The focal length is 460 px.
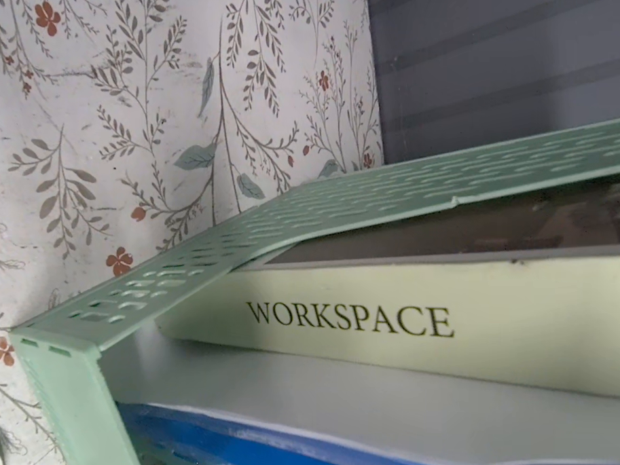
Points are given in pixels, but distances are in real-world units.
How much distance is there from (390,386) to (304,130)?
11.21 inches

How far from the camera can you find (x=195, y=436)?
0.21 m

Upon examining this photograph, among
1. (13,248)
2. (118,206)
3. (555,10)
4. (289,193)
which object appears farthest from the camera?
(555,10)

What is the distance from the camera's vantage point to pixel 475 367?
16.2cm

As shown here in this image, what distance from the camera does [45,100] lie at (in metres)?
0.23

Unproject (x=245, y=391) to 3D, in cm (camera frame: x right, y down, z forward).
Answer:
(-2.8, 6.4, 18.8)

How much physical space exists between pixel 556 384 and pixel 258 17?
1.061ft

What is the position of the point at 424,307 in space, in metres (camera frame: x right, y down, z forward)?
(0.038, 0.025, 0.165)

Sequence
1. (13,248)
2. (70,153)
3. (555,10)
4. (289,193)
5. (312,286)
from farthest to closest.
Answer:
1. (555,10)
2. (289,193)
3. (70,153)
4. (13,248)
5. (312,286)

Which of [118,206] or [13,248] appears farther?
[118,206]

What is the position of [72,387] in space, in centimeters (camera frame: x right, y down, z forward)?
(-10.2, 6.2, 17.7)

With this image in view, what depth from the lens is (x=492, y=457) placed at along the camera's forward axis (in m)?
0.12

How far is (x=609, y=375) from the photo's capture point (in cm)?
14.0

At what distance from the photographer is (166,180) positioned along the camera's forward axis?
29.6 centimetres

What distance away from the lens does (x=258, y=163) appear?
1.206 ft

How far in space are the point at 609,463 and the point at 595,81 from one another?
0.41 m

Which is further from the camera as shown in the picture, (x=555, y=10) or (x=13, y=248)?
(x=555, y=10)

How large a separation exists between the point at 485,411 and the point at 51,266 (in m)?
0.21

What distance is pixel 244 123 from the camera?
35.8 cm

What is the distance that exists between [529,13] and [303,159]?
23.2cm

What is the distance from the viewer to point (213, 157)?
1.084ft

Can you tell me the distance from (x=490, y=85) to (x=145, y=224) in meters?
0.36

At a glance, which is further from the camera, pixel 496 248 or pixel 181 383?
pixel 181 383
